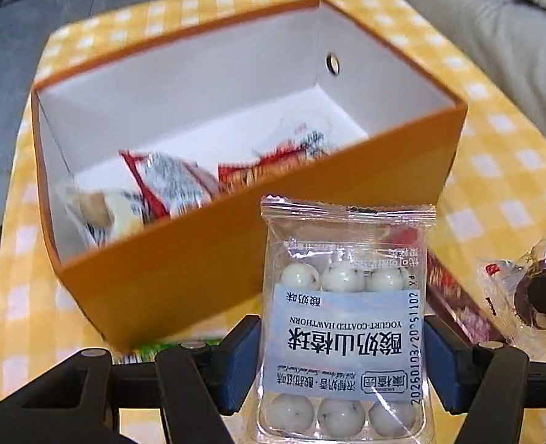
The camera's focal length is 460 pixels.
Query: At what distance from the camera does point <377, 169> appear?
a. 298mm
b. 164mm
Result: a
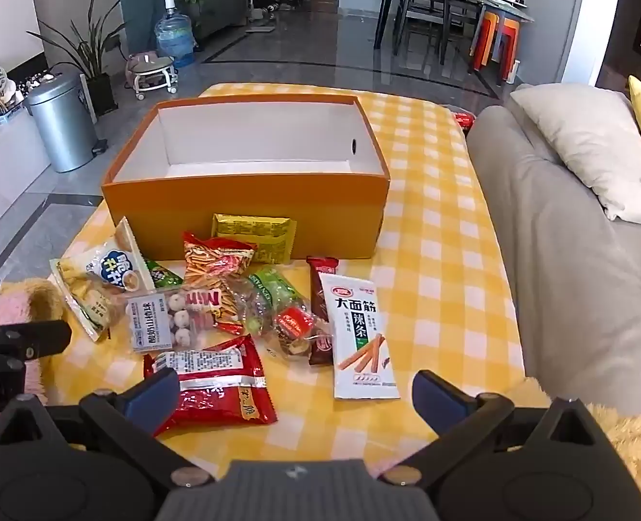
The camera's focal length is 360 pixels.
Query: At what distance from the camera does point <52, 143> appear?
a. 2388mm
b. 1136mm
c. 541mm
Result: b
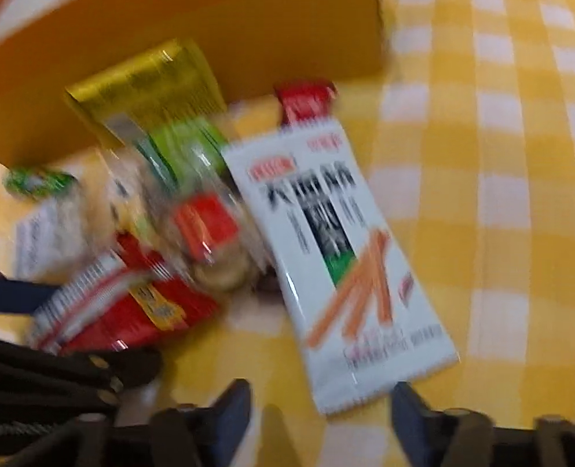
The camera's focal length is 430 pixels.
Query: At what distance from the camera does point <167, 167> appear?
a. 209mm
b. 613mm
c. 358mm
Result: a
